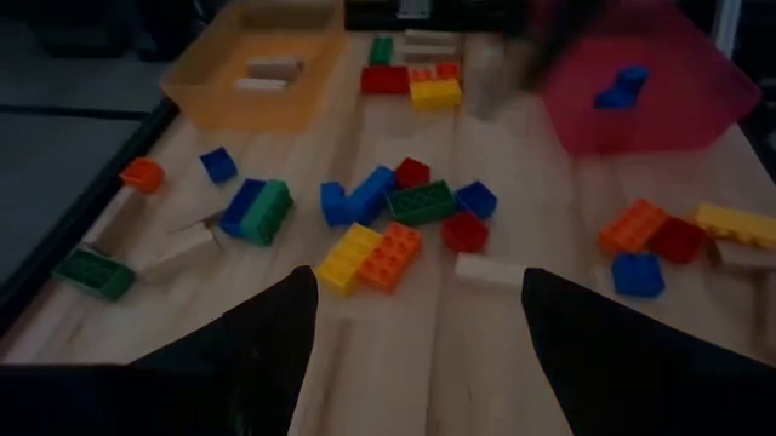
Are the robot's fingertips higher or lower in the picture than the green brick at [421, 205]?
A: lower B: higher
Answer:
A
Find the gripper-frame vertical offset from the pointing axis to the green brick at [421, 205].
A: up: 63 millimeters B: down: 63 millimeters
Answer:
B
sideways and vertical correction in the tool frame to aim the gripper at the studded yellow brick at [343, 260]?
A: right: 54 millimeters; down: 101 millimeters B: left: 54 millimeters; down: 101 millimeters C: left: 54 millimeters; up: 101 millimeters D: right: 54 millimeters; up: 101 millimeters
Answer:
B
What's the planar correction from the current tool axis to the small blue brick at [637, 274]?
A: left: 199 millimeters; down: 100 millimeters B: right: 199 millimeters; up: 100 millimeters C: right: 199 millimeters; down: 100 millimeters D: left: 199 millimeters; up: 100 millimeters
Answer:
C
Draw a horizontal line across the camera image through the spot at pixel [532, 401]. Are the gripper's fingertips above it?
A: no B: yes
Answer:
B
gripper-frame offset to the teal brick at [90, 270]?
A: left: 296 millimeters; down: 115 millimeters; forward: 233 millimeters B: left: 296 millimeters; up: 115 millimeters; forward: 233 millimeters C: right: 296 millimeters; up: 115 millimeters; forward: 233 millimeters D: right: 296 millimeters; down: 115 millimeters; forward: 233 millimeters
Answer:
A
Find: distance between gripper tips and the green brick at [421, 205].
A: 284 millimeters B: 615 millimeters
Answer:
A
